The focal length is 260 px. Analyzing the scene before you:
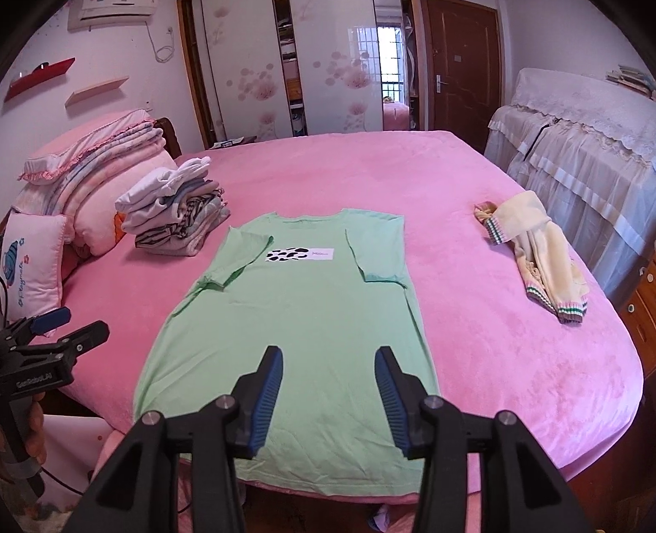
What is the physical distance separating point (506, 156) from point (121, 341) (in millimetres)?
2169

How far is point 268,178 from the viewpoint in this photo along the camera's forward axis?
944mm

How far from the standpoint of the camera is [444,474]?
43 millimetres

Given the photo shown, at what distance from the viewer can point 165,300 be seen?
0.46m

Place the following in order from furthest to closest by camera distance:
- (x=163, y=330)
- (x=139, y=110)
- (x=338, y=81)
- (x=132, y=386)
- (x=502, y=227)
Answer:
(x=338, y=81), (x=139, y=110), (x=502, y=227), (x=163, y=330), (x=132, y=386)

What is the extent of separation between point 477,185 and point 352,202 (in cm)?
42.9

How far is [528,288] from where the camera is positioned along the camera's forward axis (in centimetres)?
36.3

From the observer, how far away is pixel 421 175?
31.41 inches

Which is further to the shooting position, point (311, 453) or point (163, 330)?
point (163, 330)

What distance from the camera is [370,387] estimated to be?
29.1 centimetres

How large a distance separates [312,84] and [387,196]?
1.82m

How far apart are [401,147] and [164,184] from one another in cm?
103.8

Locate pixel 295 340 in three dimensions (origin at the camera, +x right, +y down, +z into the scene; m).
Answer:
(-0.047, 0.106, 0.358)

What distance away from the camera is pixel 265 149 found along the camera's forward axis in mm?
1398

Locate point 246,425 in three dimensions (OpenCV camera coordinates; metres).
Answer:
(-0.025, 0.047, 0.064)

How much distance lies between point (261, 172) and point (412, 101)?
1.70 metres

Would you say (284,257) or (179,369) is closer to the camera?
(179,369)

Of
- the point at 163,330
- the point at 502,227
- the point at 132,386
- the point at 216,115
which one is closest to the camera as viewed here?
the point at 132,386

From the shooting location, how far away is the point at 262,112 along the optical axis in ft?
6.64

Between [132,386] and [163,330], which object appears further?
[163,330]

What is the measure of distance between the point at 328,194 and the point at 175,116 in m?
2.01

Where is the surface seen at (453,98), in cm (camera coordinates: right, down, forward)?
(135.5, -186.4, 213.9)

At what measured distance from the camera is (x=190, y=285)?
492 millimetres
